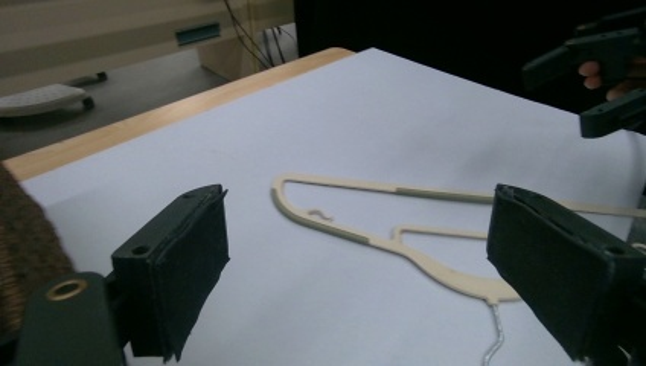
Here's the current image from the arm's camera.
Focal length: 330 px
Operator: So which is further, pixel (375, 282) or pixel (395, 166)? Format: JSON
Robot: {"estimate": "pixel (395, 166)"}
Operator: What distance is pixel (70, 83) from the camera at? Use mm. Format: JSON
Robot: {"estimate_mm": 1798}
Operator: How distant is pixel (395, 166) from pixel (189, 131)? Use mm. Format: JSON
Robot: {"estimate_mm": 274}
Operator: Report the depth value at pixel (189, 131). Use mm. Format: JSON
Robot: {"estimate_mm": 443}
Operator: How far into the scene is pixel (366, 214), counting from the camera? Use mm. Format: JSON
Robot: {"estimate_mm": 337}
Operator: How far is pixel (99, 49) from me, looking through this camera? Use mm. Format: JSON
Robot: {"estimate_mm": 1231}
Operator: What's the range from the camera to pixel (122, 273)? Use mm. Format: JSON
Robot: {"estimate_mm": 63}
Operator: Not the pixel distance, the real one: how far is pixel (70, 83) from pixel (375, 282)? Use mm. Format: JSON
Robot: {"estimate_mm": 2182}
